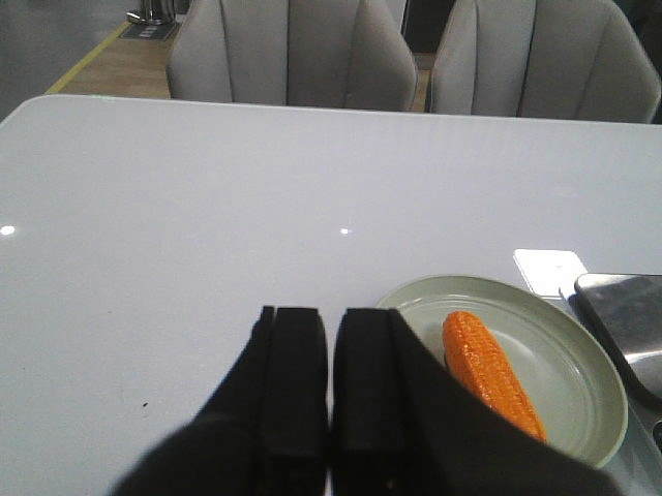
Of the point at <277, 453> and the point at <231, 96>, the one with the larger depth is the point at <231, 96>.
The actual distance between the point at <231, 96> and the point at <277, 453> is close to 1.06 m.
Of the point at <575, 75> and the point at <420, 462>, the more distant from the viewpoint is the point at <575, 75>.
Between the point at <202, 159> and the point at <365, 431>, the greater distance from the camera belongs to the point at <202, 159>.
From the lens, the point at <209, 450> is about 0.07 m away.
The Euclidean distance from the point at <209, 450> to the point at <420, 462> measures 0.03 m.
